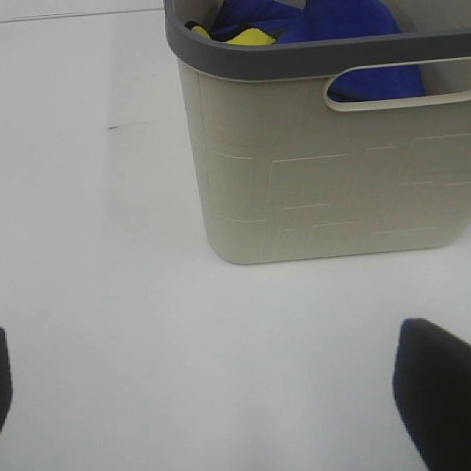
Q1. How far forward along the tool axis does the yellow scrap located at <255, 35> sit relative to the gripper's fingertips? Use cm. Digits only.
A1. 44

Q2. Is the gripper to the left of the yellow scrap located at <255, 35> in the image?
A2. Yes

